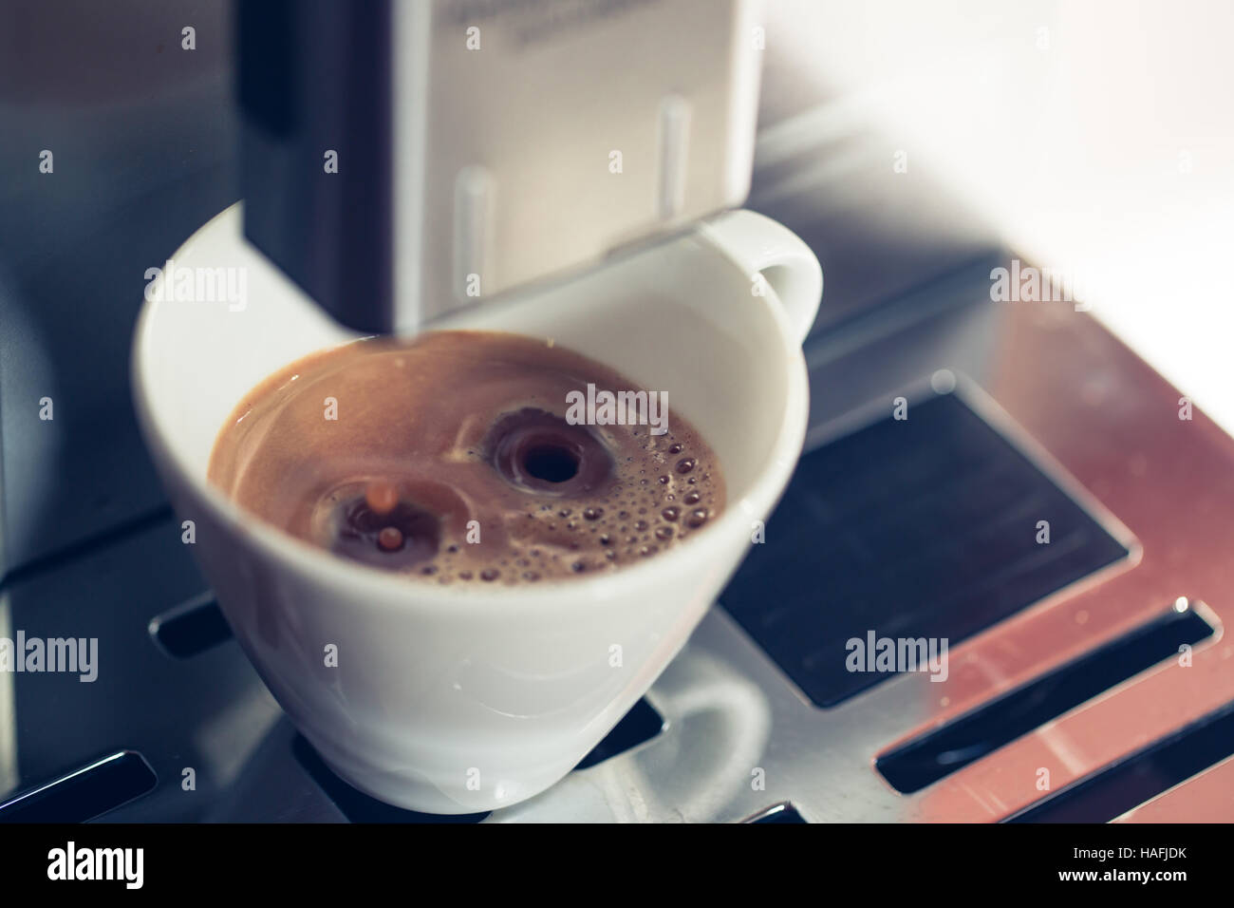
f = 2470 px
> Which is closer to where the photo was taken from, the cup handle or the cup rim?
the cup rim
> Is the cup rim small enough across to fit a 5cm opening? Yes or no?
no
> How wide is the white ceramic cup, so I know how far to open the claw?
8.5cm
